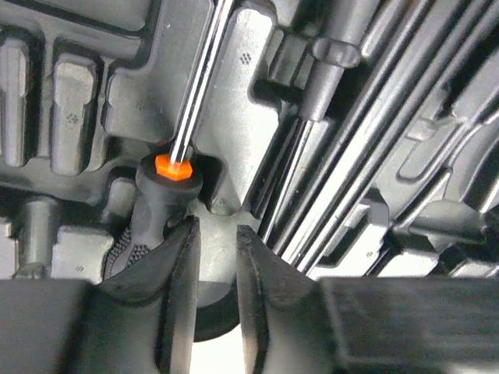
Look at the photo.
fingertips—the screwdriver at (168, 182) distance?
38 mm.
